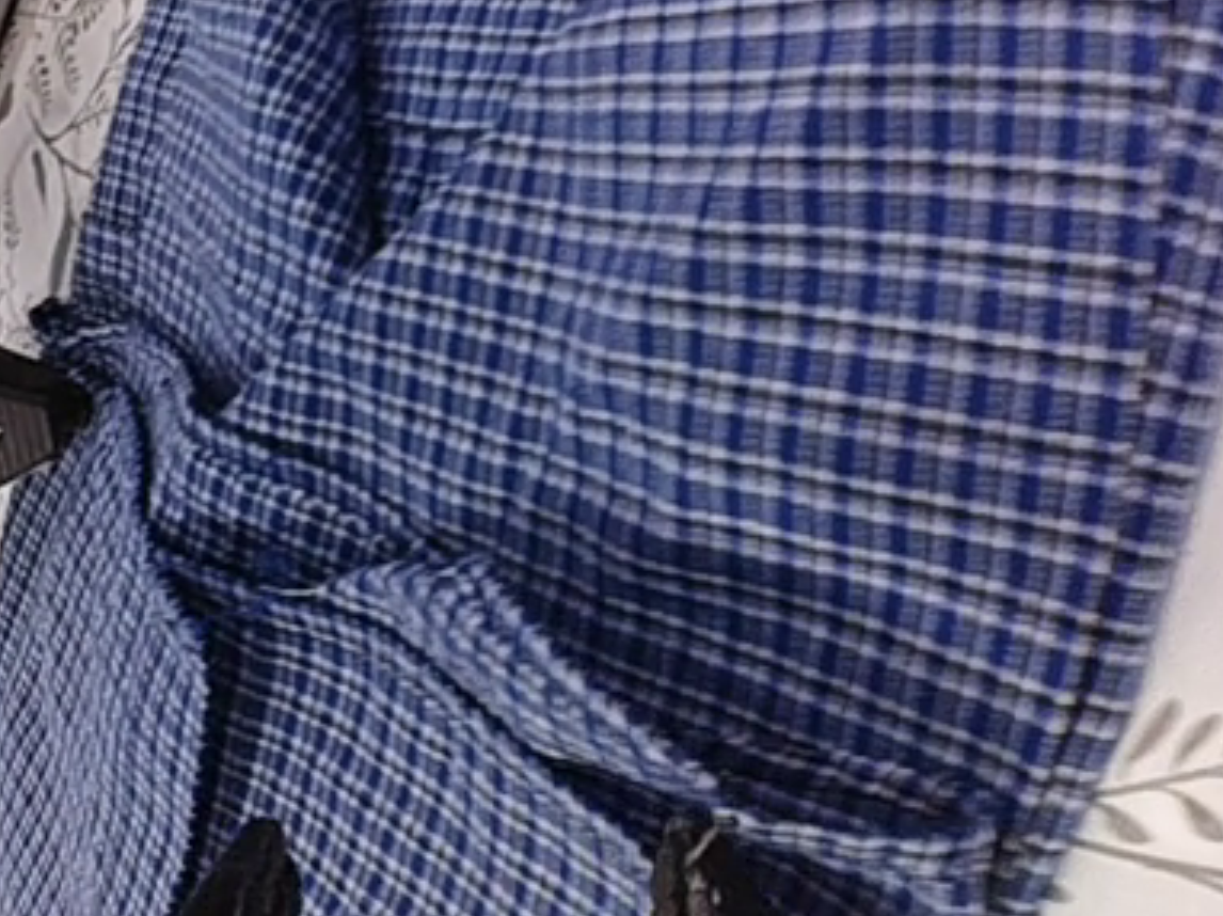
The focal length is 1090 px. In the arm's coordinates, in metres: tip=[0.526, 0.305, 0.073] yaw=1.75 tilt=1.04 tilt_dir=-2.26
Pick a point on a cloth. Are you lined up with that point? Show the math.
Cloth: at (648, 321)
Spot straight below the gripper: (768, 780)
Error right in the image ≈ -0.006 m
Error up in the image ≈ 0.059 m
Image right, in the arm's axes = (cos(yaw), sin(yaw)) = (cos(1.75), sin(1.75)) = (-0.178, 0.984)
Image up, in the arm's axes = (-sin(yaw), cos(yaw)) = (-0.984, -0.178)
Move = error right · image right + error up · image up = -0.006 · (-0.178, 0.984) + 0.059 · (-0.984, -0.178) = (-0.057, -0.016) m
Goal = tip + move = (0.526, 0.305) + (-0.057, -0.016) = (0.469, 0.289) m
Length of the move = √((-0.057)² + (-0.016)²) = 0.059 m
Lined up (within 0.02 m)? 0.059 ≥ 0.02, so no
